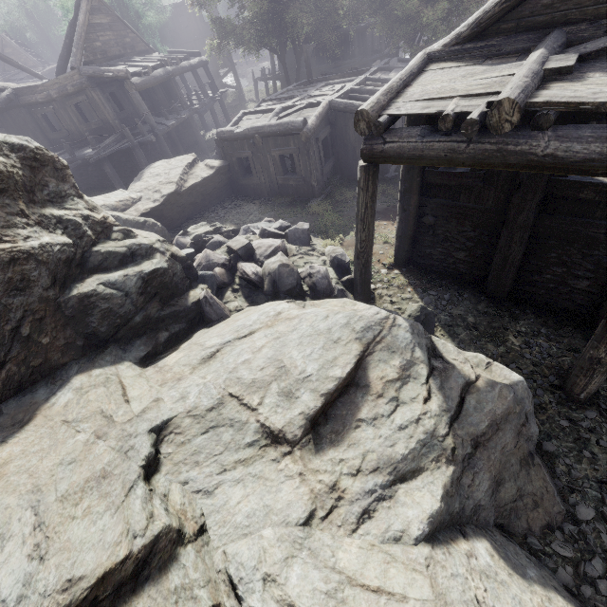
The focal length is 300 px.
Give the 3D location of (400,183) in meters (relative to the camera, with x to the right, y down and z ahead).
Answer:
(2.46, -3.03, 7.67)

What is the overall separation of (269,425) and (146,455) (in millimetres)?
1617

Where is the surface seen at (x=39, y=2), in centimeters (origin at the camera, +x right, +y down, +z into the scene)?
(-3566, -4065, 4097)

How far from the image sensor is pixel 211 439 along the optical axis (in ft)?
14.3

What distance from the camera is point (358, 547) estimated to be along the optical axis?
351cm

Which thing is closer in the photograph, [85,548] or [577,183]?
[85,548]

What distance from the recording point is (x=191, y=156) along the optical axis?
14391mm

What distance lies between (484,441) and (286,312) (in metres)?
3.94

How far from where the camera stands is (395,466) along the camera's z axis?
412 centimetres

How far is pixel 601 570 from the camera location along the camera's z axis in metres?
3.93

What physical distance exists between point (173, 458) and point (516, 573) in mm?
4596

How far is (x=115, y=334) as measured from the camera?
19.8 ft

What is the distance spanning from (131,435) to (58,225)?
427cm

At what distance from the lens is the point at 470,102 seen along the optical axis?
4578mm

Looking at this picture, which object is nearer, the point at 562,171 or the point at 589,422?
the point at 562,171

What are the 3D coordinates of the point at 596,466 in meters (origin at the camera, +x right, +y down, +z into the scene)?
(4.59, 2.55, 4.76)

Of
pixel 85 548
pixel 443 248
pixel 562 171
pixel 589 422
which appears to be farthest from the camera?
pixel 443 248

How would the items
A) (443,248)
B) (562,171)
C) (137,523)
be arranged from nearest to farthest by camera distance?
1. (137,523)
2. (562,171)
3. (443,248)

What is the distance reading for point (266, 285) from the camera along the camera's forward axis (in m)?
7.87

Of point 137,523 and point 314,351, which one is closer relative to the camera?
point 137,523

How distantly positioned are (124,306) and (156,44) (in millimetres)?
32309

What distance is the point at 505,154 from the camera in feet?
13.9

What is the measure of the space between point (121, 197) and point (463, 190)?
11.8 metres
